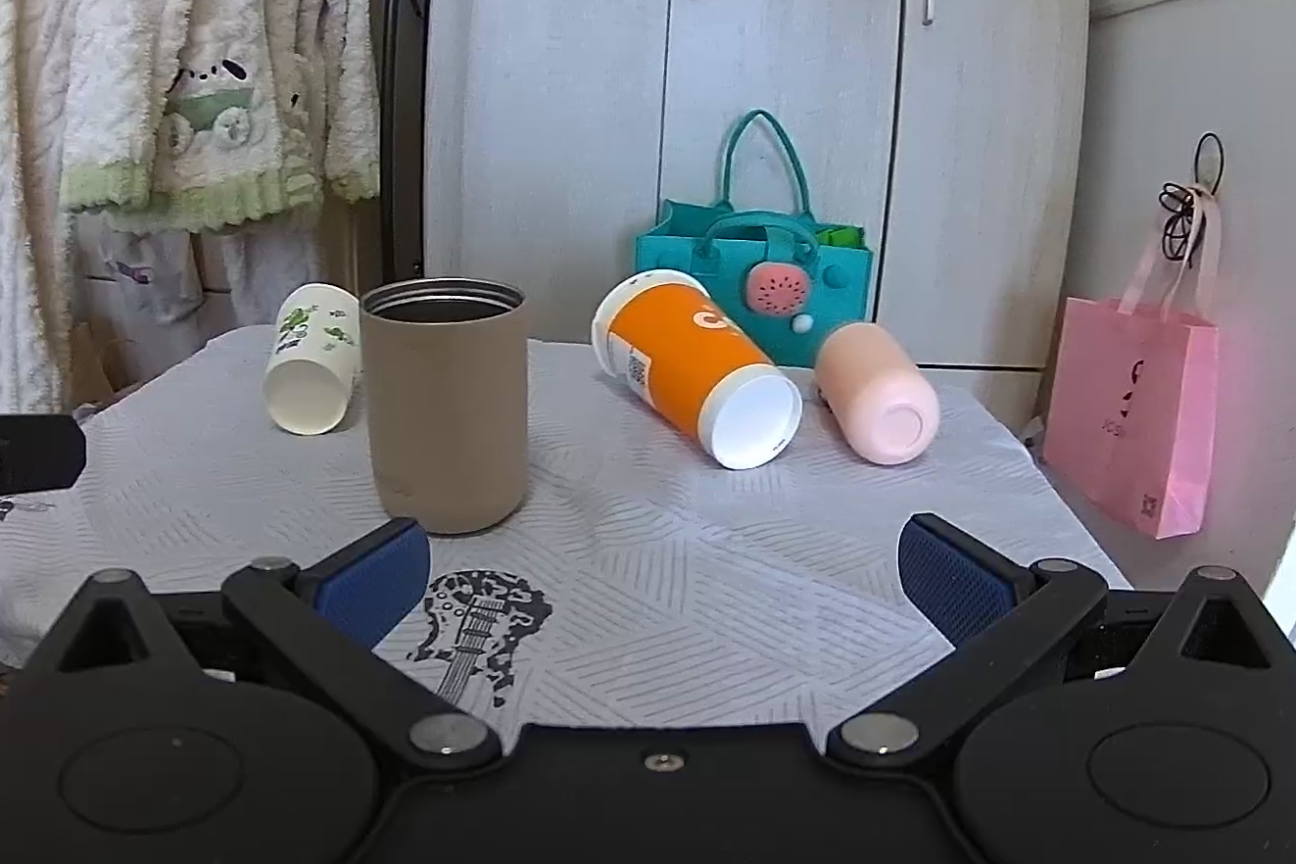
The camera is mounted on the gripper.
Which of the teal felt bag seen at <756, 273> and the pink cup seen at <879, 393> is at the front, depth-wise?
pink cup
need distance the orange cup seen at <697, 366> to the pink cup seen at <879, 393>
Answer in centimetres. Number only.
10.2
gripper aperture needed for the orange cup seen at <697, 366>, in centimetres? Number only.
6.8
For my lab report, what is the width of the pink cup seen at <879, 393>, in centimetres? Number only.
5.6
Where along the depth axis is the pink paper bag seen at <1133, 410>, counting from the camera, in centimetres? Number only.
77.6
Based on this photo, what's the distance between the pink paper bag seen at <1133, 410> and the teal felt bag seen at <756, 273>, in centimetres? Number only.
51.3
